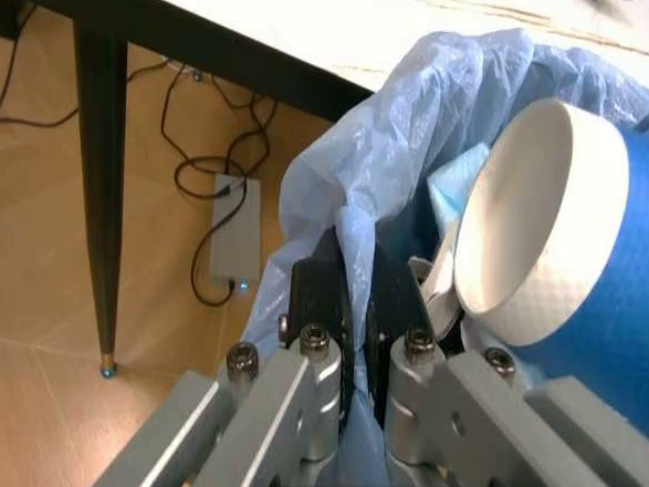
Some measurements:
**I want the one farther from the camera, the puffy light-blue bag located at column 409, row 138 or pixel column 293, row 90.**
pixel column 293, row 90

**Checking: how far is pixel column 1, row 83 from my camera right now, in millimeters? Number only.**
976

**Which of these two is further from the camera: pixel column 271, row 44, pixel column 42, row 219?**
pixel column 42, row 219

